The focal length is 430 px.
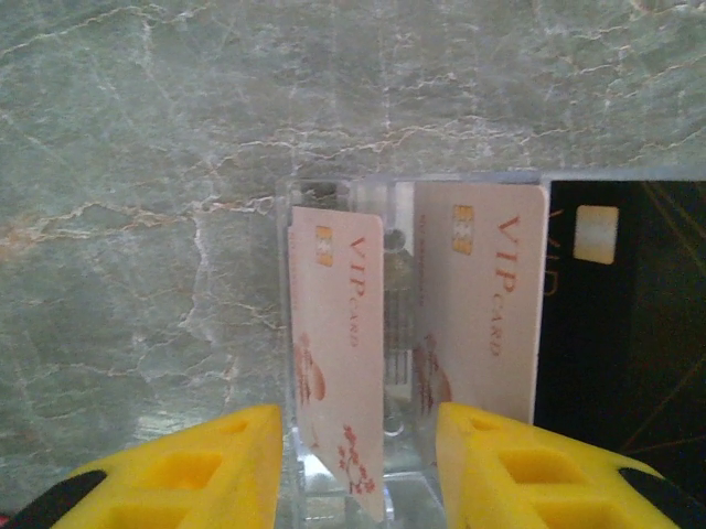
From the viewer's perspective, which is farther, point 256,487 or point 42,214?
point 42,214

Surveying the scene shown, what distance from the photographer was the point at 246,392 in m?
0.160

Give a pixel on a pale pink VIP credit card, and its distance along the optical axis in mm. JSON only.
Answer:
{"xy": [337, 353], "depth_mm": 124}

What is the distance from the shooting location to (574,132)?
0.152 meters

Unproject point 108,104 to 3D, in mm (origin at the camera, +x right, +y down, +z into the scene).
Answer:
(-80, -51, 138)

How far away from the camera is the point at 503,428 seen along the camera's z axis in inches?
3.04

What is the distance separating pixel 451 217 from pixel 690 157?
0.376 feet

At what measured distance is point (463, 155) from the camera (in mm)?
150

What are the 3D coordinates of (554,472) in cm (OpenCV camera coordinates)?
(3.2, 3.5, 7.0)

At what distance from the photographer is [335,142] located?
0.479 ft

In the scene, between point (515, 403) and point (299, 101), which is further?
point (299, 101)

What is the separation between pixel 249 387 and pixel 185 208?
0.069 m

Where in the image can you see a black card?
(623, 331)

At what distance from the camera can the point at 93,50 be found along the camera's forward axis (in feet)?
0.441

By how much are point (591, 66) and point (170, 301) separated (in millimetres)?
168

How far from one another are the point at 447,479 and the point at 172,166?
12.4 centimetres

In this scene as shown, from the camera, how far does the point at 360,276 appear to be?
0.109 m

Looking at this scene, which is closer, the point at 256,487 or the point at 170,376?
the point at 256,487

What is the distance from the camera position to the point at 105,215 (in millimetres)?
144
